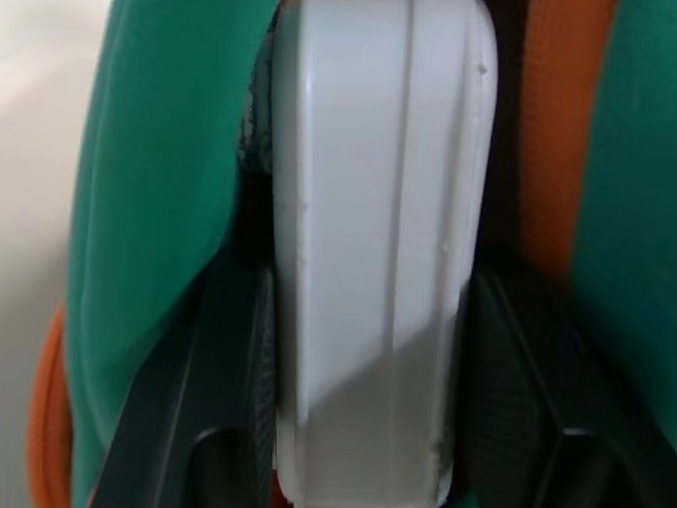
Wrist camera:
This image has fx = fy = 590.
Please estimate how far the surface at 652,321 lies from the surface at 639,221. [cm] Answer in JSON.
Answer:
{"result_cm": 1.2}
What distance is the surface at 113,172 from the camera at (cm)? Answer in JSON.
Answer:
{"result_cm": 6.7}
Give me the range from the camera to the surface at 528,155. [cm] Answer in JSON.
Answer:
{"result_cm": 7.2}
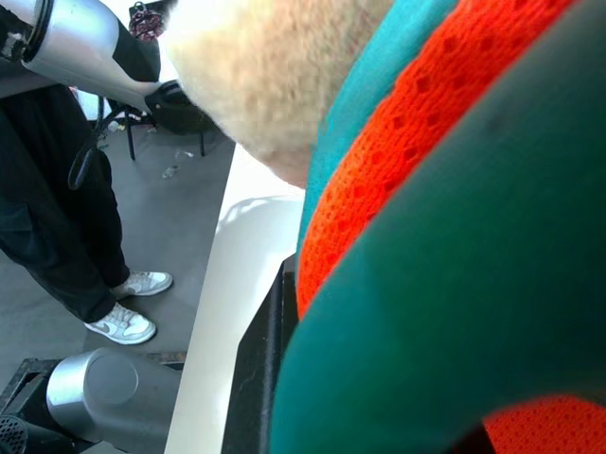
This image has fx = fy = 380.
Please estimate how far the surface at 589,360 lies from the surface at 44,43. [cm] Answer in JSON.
Answer:
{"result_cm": 30.9}
What distance is the surface at 193,436 from the camera at (cm)? Answer in JSON.
Answer:
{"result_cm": 25.2}
Give me the range from the camera to the surface at 507,391. [cm] Answer in JSON.
Answer:
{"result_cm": 6.4}
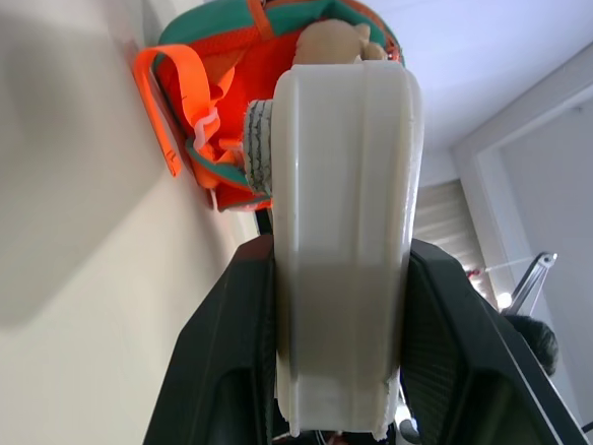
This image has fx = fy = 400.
Please estimate how far the surface at 316,83 lies from the surface at 357,113. [cm] Answer in JSON.
Answer:
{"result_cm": 1.0}
What distance is the surface at 62,274 from the camera at (cm)? Answer in JSON.
Answer:
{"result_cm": 12.2}
Give me the range from the camera to the surface at 346,181. [cm] Answer in JSON.
Answer:
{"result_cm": 7.5}
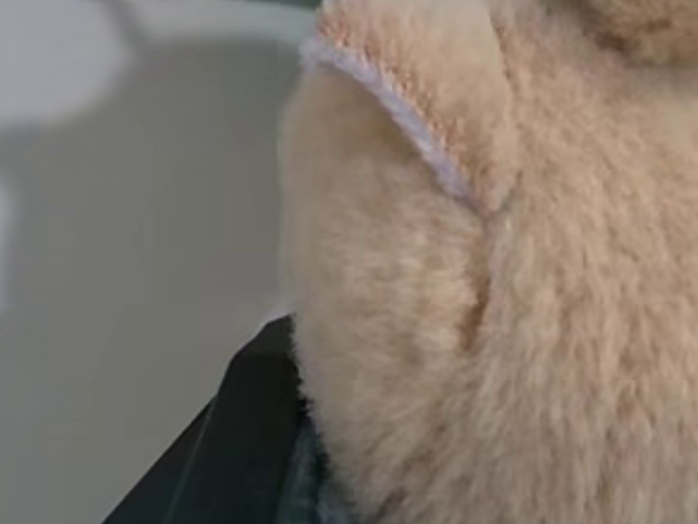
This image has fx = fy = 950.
Please estimate how far the surface at 149,508 lies from the surface at 441,374. [cm] Answer in JSON.
Answer:
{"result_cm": 2.2}
What distance is the surface at 441,374 from the camera at (cm)? Answer in JSON.
Answer:
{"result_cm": 6.6}
Give me the range from the camera to the surface at 582,374. [cm] Answer in JSON.
Answer:
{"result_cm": 6.3}
